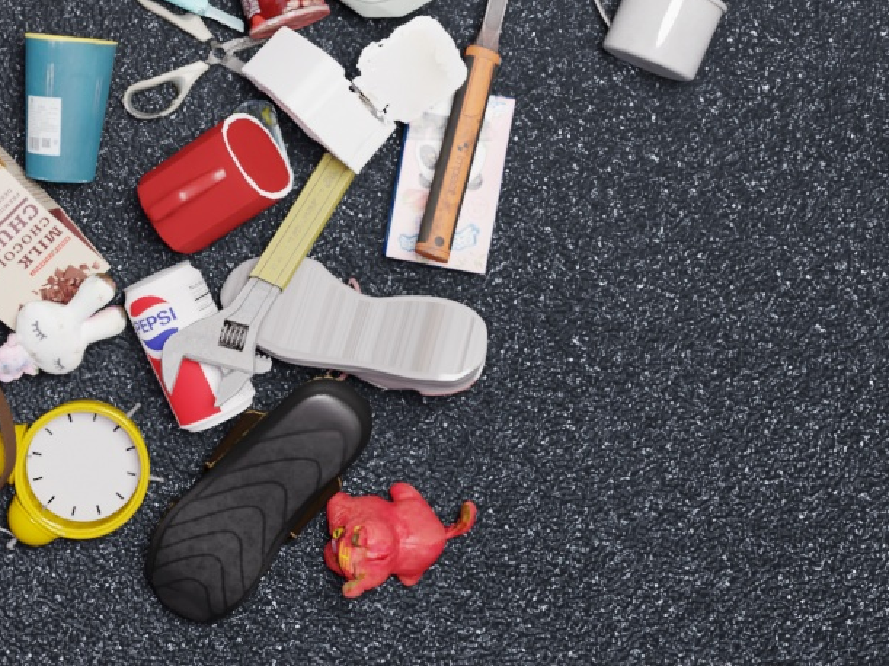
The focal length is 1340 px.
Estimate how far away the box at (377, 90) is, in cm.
108.1
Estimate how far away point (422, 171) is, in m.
1.131
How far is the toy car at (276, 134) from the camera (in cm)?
115.0
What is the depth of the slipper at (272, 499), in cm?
112.9
